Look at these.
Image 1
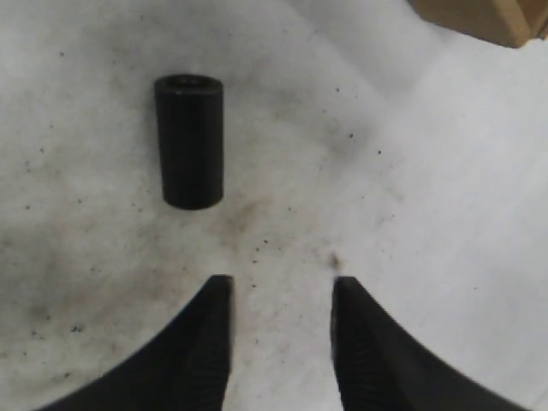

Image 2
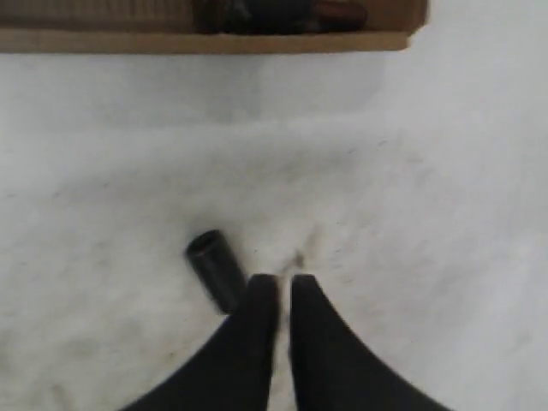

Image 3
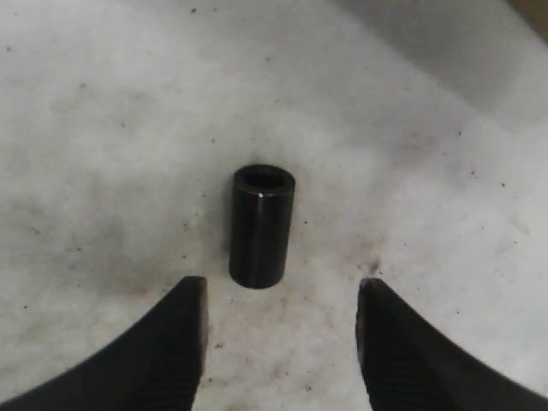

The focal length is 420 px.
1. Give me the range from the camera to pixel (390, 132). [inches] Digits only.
5.5
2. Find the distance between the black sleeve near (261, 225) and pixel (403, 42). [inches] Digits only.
2.7
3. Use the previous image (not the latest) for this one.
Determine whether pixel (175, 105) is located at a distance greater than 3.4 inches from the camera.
Yep
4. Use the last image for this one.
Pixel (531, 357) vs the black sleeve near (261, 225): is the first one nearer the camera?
Nope
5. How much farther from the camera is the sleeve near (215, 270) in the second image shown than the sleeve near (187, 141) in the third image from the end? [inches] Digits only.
3.0
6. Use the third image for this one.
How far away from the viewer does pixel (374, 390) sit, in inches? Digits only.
4.0
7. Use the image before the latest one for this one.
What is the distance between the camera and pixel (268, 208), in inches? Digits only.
8.2
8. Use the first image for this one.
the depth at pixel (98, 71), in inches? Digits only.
4.2
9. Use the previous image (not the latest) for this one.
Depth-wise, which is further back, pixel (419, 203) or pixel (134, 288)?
pixel (419, 203)
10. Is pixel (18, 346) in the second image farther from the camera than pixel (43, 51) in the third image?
Yep
